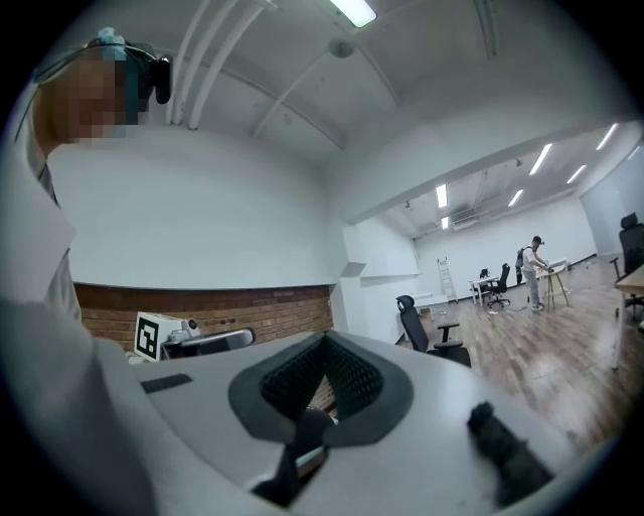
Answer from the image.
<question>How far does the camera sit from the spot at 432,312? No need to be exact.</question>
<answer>About 4.3 m</answer>
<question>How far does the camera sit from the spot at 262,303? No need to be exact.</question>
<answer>About 1.2 m</answer>
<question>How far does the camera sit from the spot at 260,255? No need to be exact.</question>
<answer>About 1.1 m</answer>
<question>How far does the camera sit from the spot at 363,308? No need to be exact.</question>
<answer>About 1.9 m</answer>
